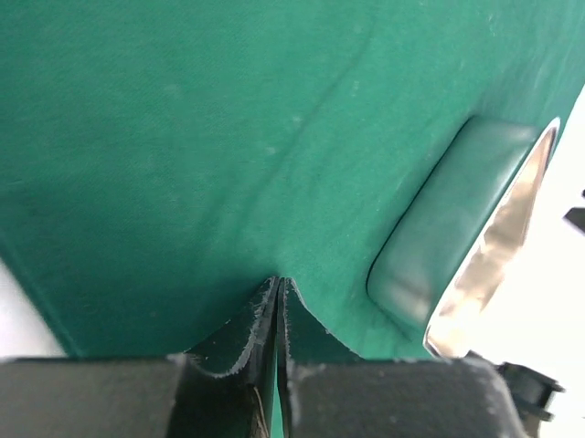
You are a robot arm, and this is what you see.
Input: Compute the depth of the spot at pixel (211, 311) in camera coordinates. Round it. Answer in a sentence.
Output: That's 12cm.
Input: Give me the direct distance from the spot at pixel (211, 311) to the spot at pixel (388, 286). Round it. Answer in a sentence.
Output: The distance is about 12cm.
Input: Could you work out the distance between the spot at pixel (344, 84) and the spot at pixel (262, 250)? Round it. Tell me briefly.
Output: Best guess: 7cm.
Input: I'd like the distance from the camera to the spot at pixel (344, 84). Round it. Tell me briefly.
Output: Roughly 12cm from the viewpoint.
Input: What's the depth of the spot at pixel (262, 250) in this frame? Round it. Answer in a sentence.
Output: It's roughly 13cm from the lens.
